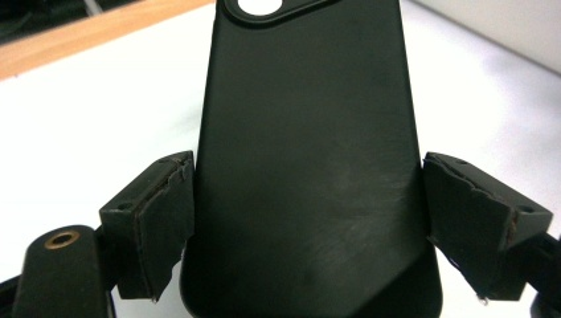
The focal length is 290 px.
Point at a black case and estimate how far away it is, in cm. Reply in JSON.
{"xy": [308, 247], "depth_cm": 8.2}
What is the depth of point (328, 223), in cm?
8.4
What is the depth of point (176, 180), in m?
0.080
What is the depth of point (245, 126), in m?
0.091
